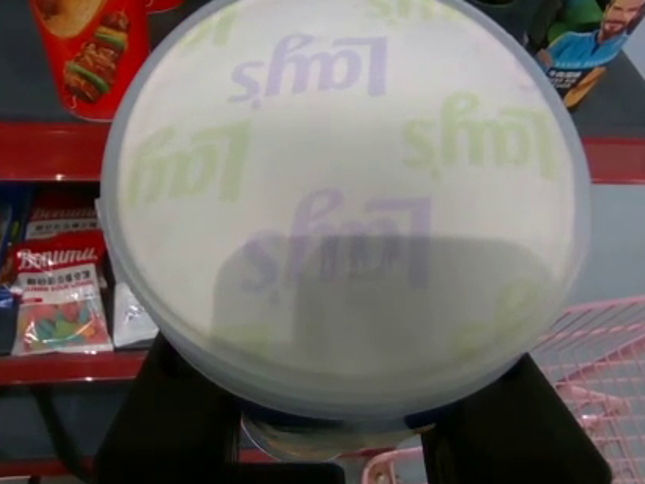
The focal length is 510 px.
The spot at pixel (107,69) — depth in cm? Tell me briefly.
Maybe 30.1 cm.
Can you tell how far the spot at pixel (565,36) is from the camera in cm? Tell me briefly.
Approximately 37.0 cm.
how far is it the spot at pixel (107,69) to the spot at pixel (565,36)
I need it in cm. Tell me briefly.
roughly 30.8 cm
Looking at this photo, what's the depth of the spot at pixel (24,85) in cm? Tell me briefly.
It's about 34.5 cm away.
